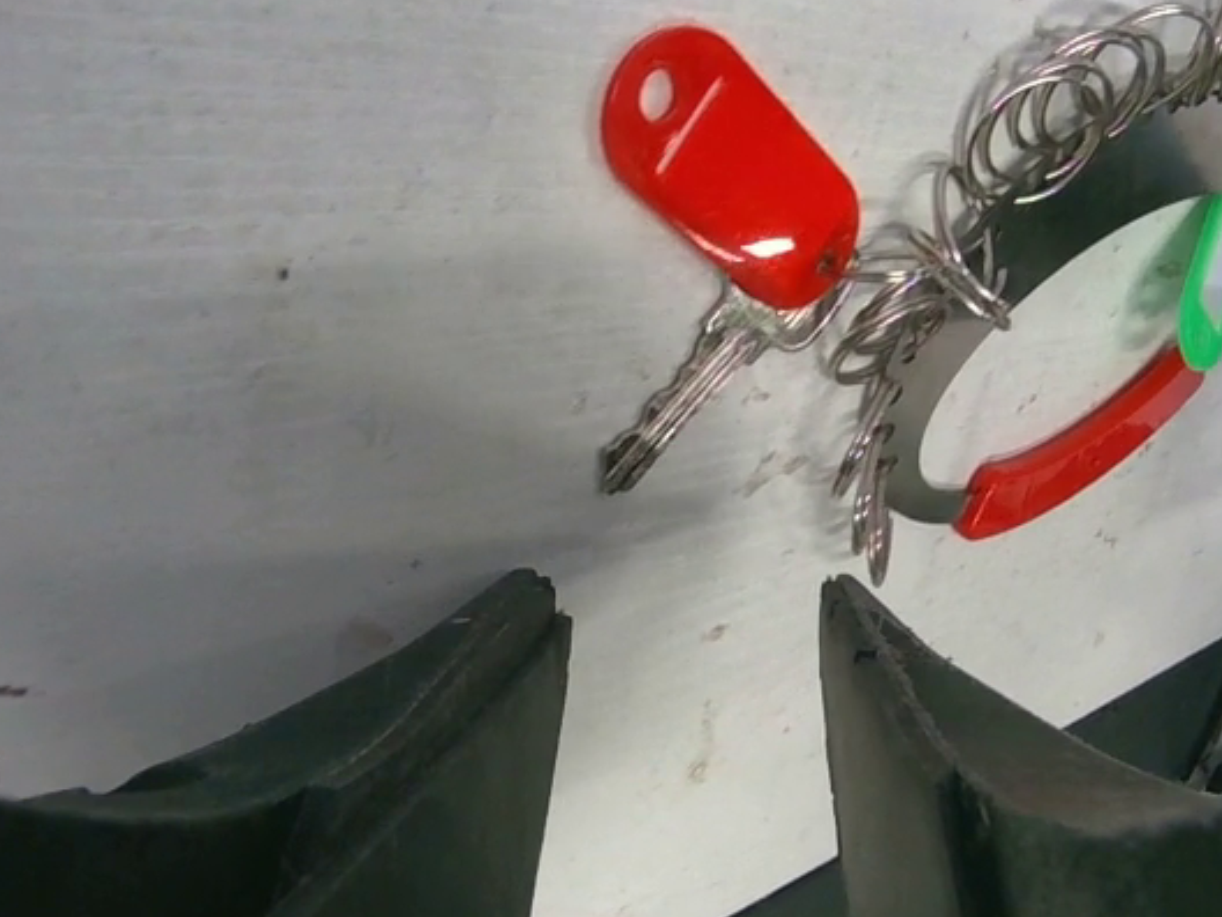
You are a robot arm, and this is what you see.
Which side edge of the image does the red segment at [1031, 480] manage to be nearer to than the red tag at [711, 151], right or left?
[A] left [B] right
B
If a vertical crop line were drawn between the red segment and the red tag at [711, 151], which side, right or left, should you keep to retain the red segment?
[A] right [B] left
A
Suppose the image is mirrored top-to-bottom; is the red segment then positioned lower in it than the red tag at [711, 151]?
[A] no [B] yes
A
